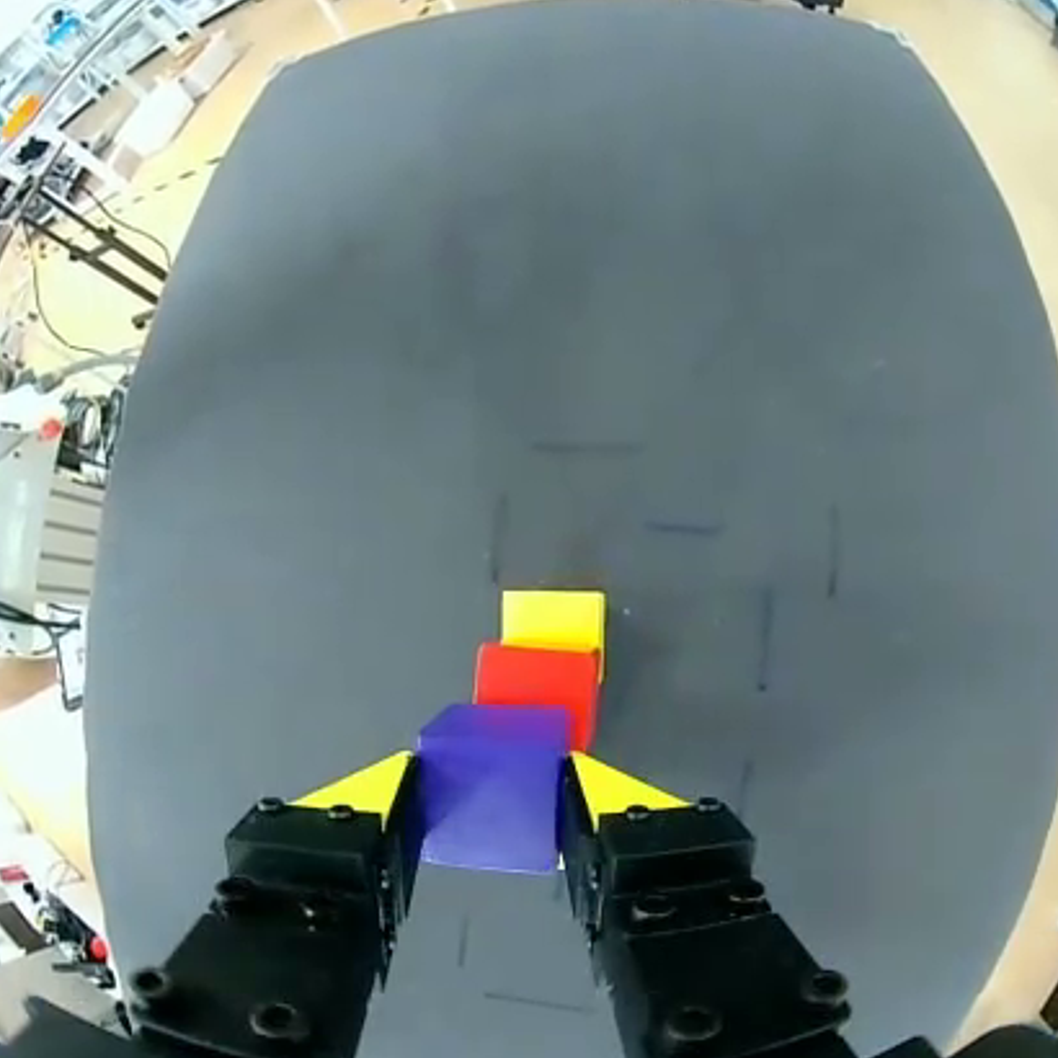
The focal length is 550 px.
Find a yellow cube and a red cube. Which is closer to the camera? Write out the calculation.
Yellow cube: at (550, 623), depth ≈ 16.4 cm
Red cube: at (538, 692), depth ≈ 12.4 cm
Compare the depths: 12.4 < 16.4
Closer: red cube
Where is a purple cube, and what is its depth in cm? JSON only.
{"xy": [489, 793], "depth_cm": 10.2}
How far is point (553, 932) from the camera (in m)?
0.23
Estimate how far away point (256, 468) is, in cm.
30.6
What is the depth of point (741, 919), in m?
0.06
